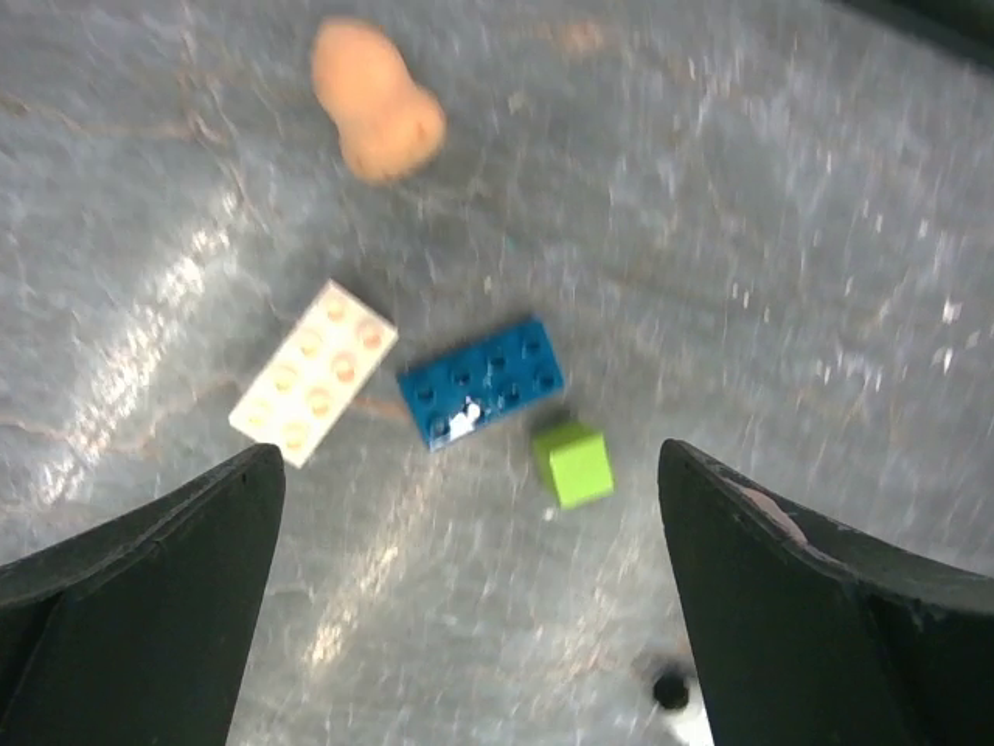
distance camera the green brick seen at (569,446)
Answer in m. A rough figure will do. Answer: 0.27 m.
Checking alignment with the green brick seen at (569,446): does the arm go left or right? Answer: Right.
